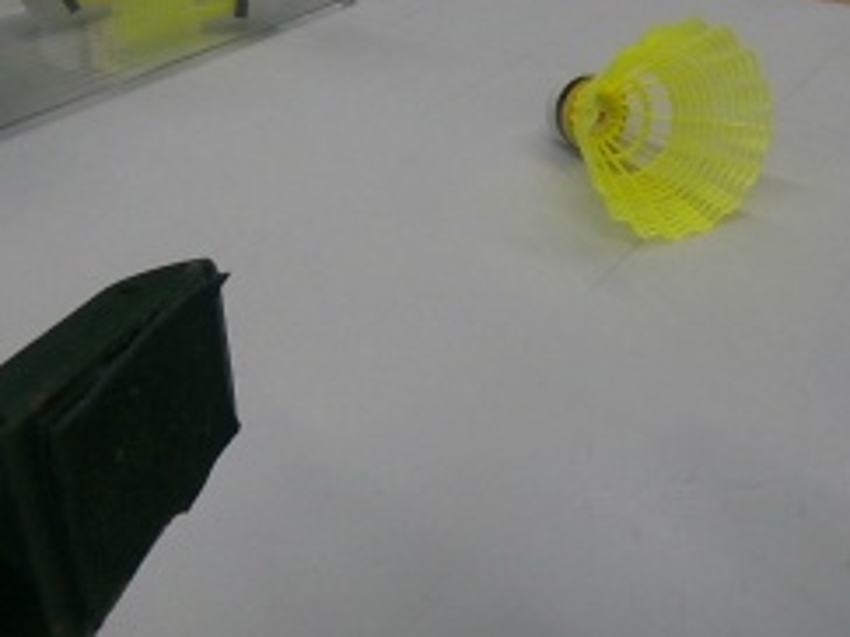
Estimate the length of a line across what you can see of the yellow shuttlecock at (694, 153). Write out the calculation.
Actual span ≈ 6.1 cm
Endpoints: (627, 50), (732, 211)
Span in pixels = sqrt((732 - 627)^2 + (211 - 50)^2) = 192 px
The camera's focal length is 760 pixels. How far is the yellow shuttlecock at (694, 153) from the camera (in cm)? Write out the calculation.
Depth = focal length * actual span / span in pixels = 760 * 6.1 / 192 = 24.1 cm
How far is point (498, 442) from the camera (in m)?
0.176
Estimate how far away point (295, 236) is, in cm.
24.6
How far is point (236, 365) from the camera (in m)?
0.198
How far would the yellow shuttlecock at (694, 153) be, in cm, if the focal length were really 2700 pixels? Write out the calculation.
Depth = focal length * actual span / span in pixels = 2700 * 6.1 / 192 = 85.8 cm
